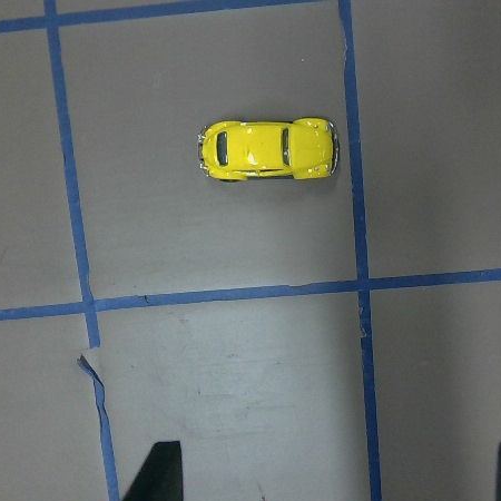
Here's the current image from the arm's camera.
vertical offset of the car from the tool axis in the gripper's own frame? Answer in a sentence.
In the tool frame, the up-or-down offset from the tool line to the car is 12.1 cm up.
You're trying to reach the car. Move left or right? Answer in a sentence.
To line up with the car, the gripper must shift left.
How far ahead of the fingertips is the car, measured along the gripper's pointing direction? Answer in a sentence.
Ignoring sideways offset, the car is ahead of the fingertips along the gripper's pointing direction by 25.6 cm.
